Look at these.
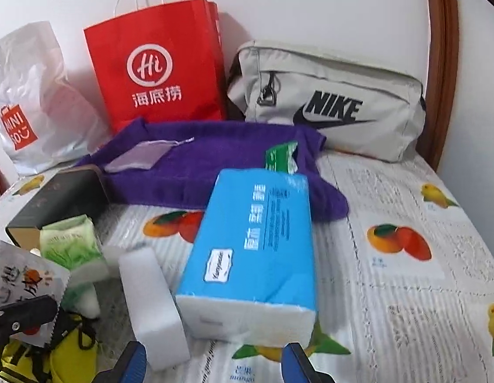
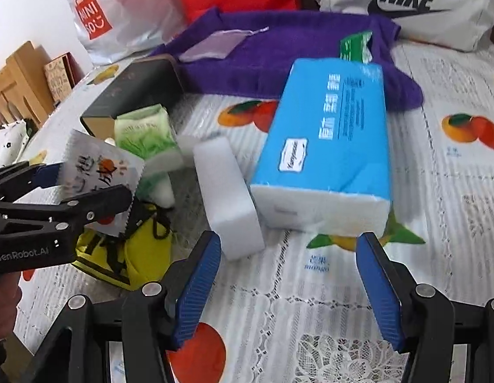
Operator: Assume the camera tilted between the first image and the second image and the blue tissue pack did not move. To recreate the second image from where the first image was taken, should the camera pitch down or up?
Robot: down
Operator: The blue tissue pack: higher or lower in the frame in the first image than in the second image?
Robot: lower
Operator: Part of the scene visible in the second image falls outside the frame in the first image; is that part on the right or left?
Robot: left
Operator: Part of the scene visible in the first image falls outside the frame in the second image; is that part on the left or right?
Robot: right
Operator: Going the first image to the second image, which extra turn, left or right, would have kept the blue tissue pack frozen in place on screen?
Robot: right
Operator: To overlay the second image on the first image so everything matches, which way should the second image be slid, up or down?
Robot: down
